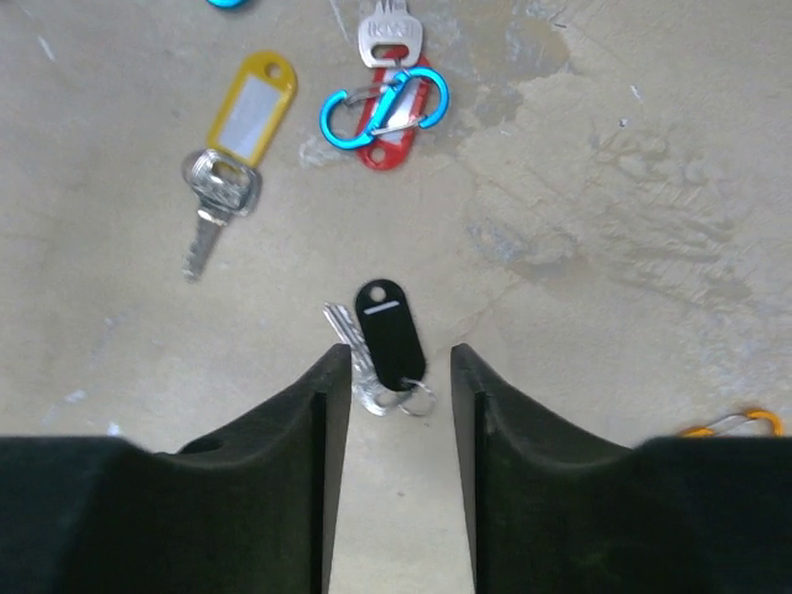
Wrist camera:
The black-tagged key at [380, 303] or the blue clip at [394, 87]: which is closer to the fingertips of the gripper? the black-tagged key
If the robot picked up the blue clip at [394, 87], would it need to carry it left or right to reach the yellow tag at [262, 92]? left
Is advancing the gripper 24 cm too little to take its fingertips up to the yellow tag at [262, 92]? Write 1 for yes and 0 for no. 0
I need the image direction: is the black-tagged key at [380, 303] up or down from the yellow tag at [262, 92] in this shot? down
